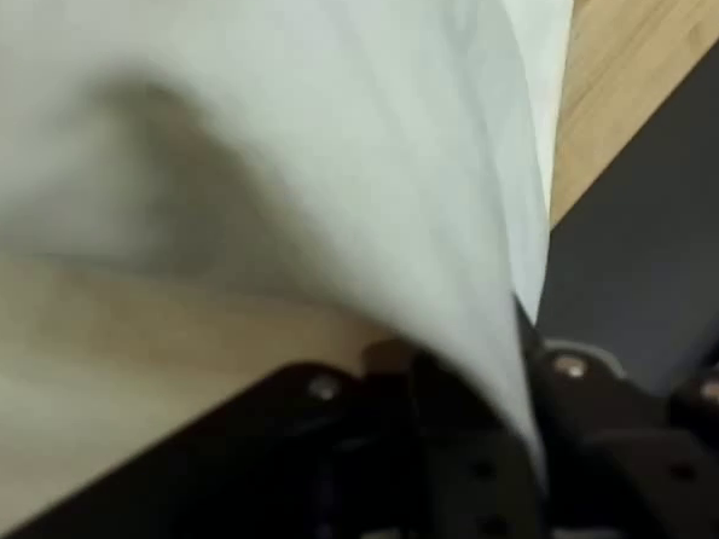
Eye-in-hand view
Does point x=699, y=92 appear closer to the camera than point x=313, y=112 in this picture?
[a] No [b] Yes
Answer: a
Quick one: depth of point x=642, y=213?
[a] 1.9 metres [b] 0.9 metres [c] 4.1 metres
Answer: a
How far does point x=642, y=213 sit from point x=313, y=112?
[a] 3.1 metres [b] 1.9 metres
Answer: b
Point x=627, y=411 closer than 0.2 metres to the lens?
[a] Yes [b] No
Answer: a
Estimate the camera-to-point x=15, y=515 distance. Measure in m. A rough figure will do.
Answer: 0.2 metres
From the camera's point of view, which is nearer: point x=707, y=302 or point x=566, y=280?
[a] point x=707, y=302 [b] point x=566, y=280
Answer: b
